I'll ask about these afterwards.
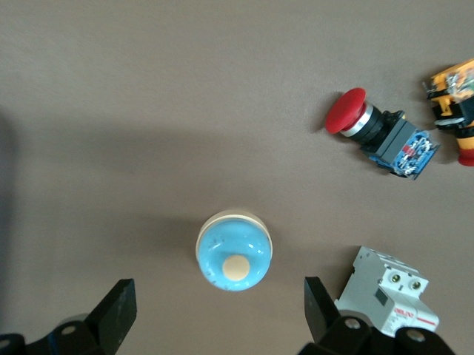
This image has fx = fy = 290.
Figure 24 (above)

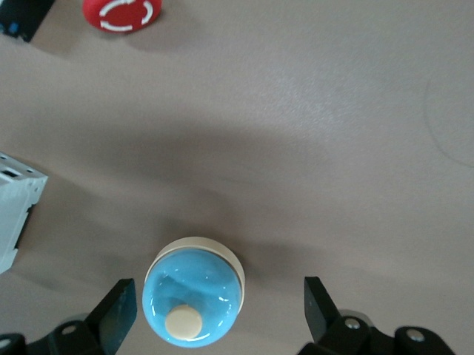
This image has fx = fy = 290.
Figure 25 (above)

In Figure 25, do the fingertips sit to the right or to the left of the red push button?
right
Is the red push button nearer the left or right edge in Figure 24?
right
